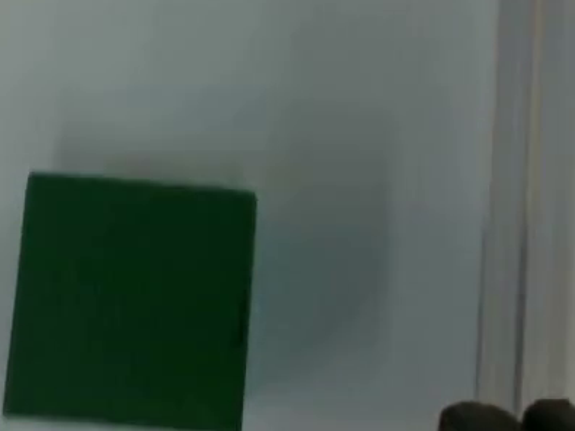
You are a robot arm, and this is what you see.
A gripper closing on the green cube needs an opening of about 0.05 m.
